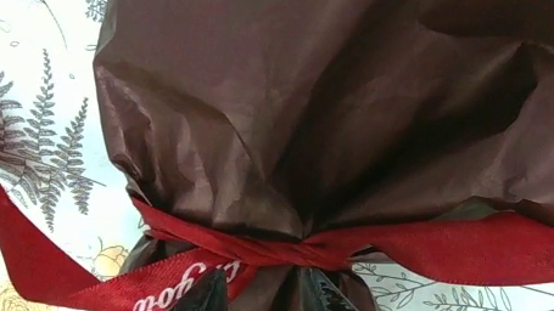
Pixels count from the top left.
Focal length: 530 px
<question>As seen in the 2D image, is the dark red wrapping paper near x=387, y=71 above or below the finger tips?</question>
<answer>above</answer>
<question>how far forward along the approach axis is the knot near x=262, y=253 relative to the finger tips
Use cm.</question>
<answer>1.1</answer>
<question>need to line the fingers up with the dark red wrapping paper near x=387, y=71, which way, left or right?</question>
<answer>right</answer>
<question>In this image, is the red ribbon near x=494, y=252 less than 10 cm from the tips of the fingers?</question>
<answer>yep</answer>
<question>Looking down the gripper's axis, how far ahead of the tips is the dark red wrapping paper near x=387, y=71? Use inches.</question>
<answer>1.4</answer>
